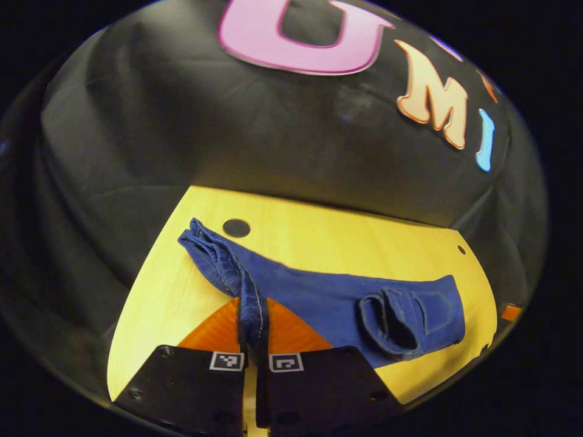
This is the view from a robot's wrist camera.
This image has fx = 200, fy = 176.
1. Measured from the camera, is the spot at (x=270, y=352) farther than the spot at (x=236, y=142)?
no
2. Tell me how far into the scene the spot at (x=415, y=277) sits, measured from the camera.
35.2 centimetres, roughly.
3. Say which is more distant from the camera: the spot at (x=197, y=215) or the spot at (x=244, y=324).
The spot at (x=197, y=215) is further away.
